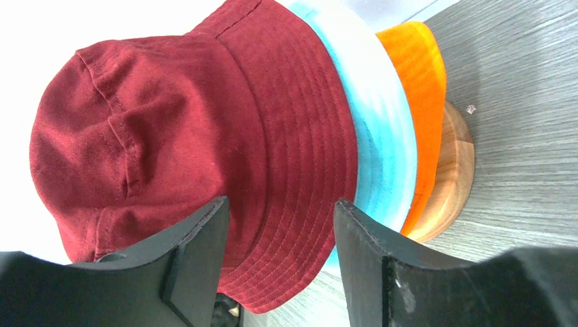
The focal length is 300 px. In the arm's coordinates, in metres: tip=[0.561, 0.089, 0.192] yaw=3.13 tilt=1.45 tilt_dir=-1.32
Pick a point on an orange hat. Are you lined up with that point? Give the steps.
Orange hat: at (408, 40)
Going straight down, the gripper lands at: (403, 219)
Error right in the picture ≈ 0.037 m
Error up in the picture ≈ 0.111 m
Picture right, in the arm's axes = (cos(yaw), sin(yaw)) = (cos(3.13), sin(3.13)) = (-1.000, 0.012)
Picture up, in the arm's axes = (-sin(yaw), cos(yaw)) = (-0.012, -1.000)
Move = error right * picture right + error up * picture up = 0.037 * (-1.000, 0.012) + 0.111 * (-0.012, -1.000) = (-0.038, -0.111) m
Goal = tip + move = (0.561, 0.089) + (-0.038, -0.111) = (0.523, -0.022) m
Length of the move = sqrt((-0.038)^2 + (-0.111)^2) = 0.117 m
Lined up (within 0.02 m)? 0.117 >= 0.02, so no
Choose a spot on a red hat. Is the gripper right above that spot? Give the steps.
Red hat: at (193, 117)
Going straight down, the gripper lands at: (403, 219)
Error right in the picture ≈ -0.011 m
Error up in the picture ≈ 0.045 m
Picture right, in the arm's axes = (cos(yaw), sin(yaw)) = (cos(3.13), sin(3.13)) = (-1.000, 0.012)
Picture up, in the arm's axes = (-sin(yaw), cos(yaw)) = (-0.012, -1.000)
Move = error right * picture right + error up * picture up = -0.011 * (-1.000, 0.012) + 0.045 * (-0.012, -1.000) = (0.010, -0.045) m
Goal = tip + move = (0.561, 0.089) + (0.010, -0.045) = (0.571, 0.044) m
Length of the move = sqrt(0.010^2 + (-0.045)^2) = 0.046 m
Lined up (within 0.02 m)? 0.046 >= 0.02, so no
